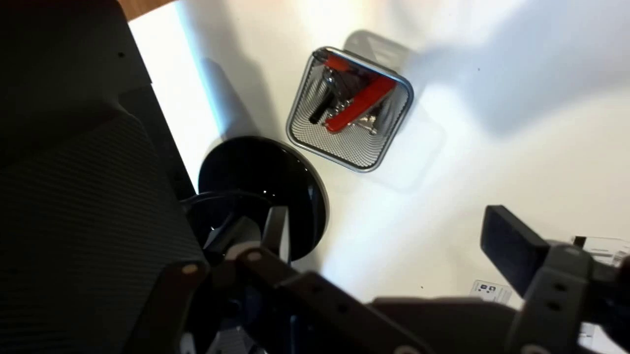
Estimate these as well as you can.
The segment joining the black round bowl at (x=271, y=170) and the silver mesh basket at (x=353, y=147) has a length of 13.8 cm.
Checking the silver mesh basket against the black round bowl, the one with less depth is the silver mesh basket.
